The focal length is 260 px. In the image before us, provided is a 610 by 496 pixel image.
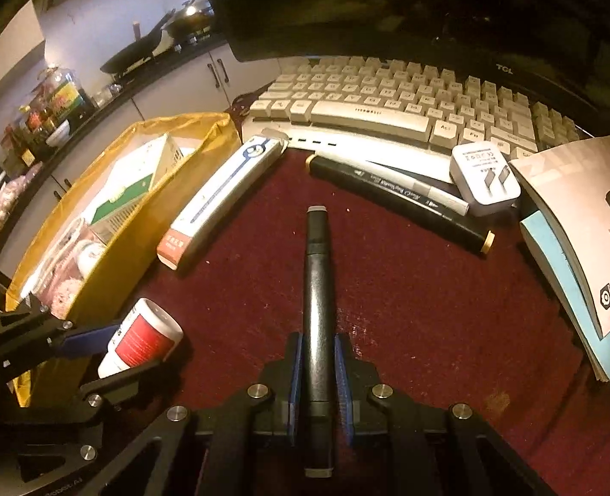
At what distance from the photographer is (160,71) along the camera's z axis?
0.717 meters

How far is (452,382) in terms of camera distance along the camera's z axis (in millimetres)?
103

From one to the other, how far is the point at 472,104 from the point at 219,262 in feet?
0.861

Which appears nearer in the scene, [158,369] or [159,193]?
[158,369]

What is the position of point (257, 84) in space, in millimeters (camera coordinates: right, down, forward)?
(-242, -822, 1122)

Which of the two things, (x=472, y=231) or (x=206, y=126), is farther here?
(x=206, y=126)

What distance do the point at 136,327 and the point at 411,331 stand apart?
147mm

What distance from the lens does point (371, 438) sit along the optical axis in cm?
6.0

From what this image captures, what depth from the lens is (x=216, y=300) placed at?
6.16 inches

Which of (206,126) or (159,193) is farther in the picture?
(206,126)

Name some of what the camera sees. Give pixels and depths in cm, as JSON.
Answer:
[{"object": "black marker", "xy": [317, 301], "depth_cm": 12.5}]

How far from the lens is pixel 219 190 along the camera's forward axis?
18.8 cm

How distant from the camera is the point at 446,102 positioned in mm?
190

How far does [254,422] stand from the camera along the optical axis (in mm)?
64

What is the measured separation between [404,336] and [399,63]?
0.279 meters

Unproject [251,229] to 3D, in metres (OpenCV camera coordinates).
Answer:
(-0.038, -0.013, 0.184)

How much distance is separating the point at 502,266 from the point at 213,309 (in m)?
0.184

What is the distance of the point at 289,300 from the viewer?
0.148 metres
